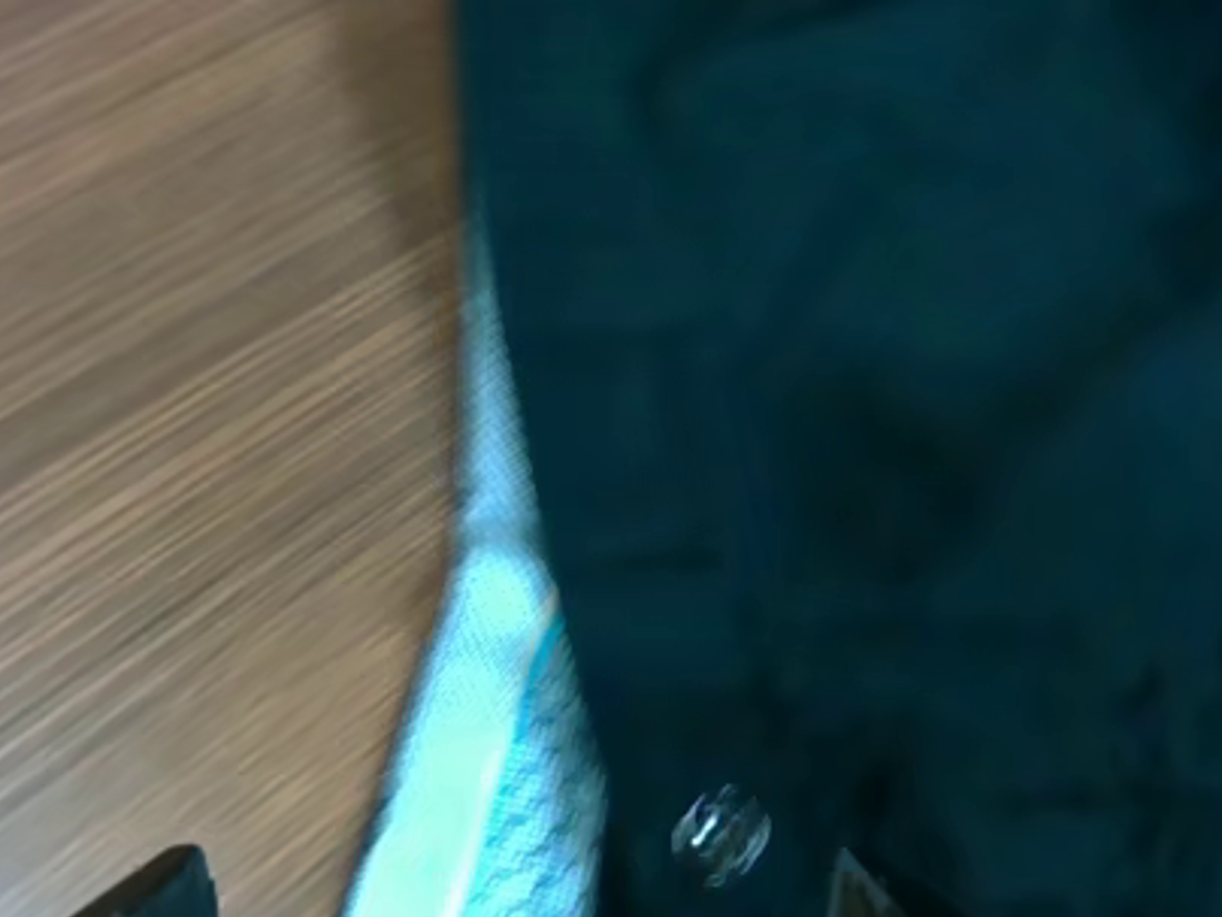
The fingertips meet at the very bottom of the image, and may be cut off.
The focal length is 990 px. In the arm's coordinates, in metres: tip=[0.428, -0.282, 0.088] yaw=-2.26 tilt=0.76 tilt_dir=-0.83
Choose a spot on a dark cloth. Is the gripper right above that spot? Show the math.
Dark cloth: at (996, 282)
Spot straight below the gripper: (457, 871)
Offset right in the image ≈ 0.128 m
Offset up in the image ≈ 0.137 m
Image right, in the arm's axes = (cos(yaw), sin(yaw)) = (cos(-2.26), sin(-2.26)) = (-0.636, -0.772)
Image up, in the arm's axes = (-sin(yaw), cos(yaw)) = (0.772, -0.636)
Move = offset right × image right + offset up × image up = 0.128 × (-0.636, -0.772) + 0.137 × (0.772, -0.636) = (0.024, -0.186) m
Goal = tip + move = (0.428, -0.282) + (0.024, -0.186) = (0.452, -0.468) m
Length of the move = √(0.024² + (-0.186)²) = 0.188 m
Lined up (within 0.02 m)? 0.188 ≥ 0.02, so no
